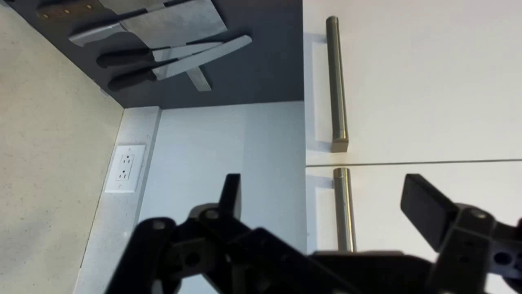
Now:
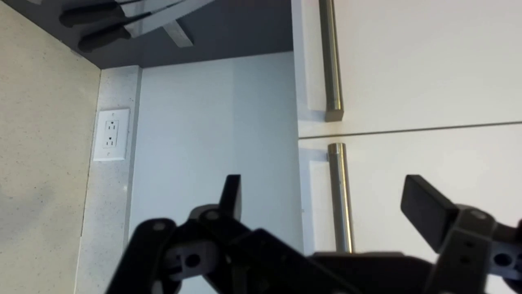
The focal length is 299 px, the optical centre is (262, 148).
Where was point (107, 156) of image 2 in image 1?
[119, 188]
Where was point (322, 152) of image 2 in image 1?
[328, 179]
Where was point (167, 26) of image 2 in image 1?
[191, 71]
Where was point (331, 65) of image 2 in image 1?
[337, 99]
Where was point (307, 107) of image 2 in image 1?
[315, 139]
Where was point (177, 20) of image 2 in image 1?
[200, 67]
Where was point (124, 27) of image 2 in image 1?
[152, 70]
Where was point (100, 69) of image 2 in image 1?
[123, 108]
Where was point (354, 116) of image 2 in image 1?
[358, 147]
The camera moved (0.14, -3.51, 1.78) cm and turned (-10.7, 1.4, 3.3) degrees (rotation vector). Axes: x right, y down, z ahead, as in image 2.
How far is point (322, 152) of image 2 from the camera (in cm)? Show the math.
In image 1: (328, 179)
Lens distortion: small
Corrected for the turn = (328, 179) rotated by (10.7, -1.4, -3.3) degrees = (320, 119)
Shift in y = 119 - 152 = -33 px
Pixels from centre = 119 - 148 = -29 px
Depth = (focal length × move down - pixels from centre × move ahead) / shift = (299 × (-3.51) - (-29) × 1.78) / (-33) = (-1049.49 - (-51.62)) / (-33) = -997.87 / (-33) = 30.2 cm
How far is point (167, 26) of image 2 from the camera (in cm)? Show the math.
In image 1: (191, 71)
Lens distortion: small
Corrected for the turn = (191, 71) rotated by (10.7, -1.4, -3.3) degrees = (172, 12)
Shift in y = 12 - 26 = -14 px
Pixels from centre = 12 - 148 = -136 px
Depth = (focal length × move down - pixels from centre × move ahead) / shift = (299 × (-3.51) - (-136) × 1.78) / (-14) = (-1049.49 - (-242.08)) / (-14) = -807.41 / (-14) = 57.7 cm
